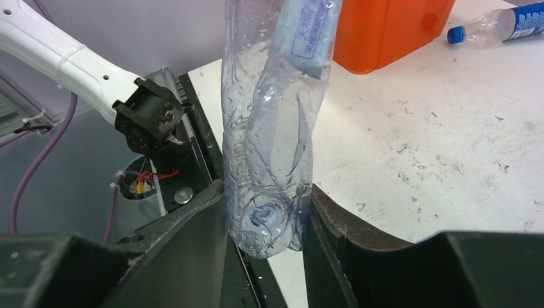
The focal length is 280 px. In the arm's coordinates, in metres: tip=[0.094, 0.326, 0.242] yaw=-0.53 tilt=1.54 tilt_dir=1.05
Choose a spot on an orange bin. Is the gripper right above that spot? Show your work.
Orange bin: pixel (386, 27)
Going straight down, the gripper lands at: (264, 187)
Gap right in the image ≈ 0.177 m
Gap up in the image ≈ 0.382 m
Image right, in the arm's axes = (cos(yaw), sin(yaw)) = (cos(-0.53), sin(-0.53)) = (0.863, -0.506)
Image up, in the arm's axes = (-sin(yaw), cos(yaw)) = (0.506, 0.863)
Move = gap right * image right + gap up * image up = 0.177 * (0.863, -0.506) + 0.382 * (0.506, 0.863) = (0.346, 0.240) m
New position = tip + move = (0.094, 0.326) + (0.346, 0.240) = (0.440, 0.566) m
Distance to move = sqrt(0.346^2 + 0.240^2) = 0.421 m
Lined up (within 0.02 m)? 0.421 >= 0.02, so no
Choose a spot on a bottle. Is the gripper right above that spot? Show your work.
Bottle: pixel (280, 34)
Going straight down, the gripper lands at: (264, 187)
Gap right in the image ≈ 0.021 m
Gap up in the image ≈ 0.008 m
Image right, in the arm's axes = (cos(yaw), sin(yaw)) = (cos(-0.53), sin(-0.53)) = (0.863, -0.506)
Image up, in the arm's axes = (-sin(yaw), cos(yaw)) = (0.506, 0.863)
Move = gap right * image right + gap up * image up = 0.021 * (0.863, -0.506) + 0.008 * (0.506, 0.863) = (0.022, -0.004) m
New position = tip + move = (0.094, 0.326) + (0.022, -0.004) = (0.116, 0.322) m
Distance to move = sqrt(0.022^2 + (-0.004)^2) = 0.022 m
Lined up (within 0.02 m)? 0.022 >= 0.02, so no
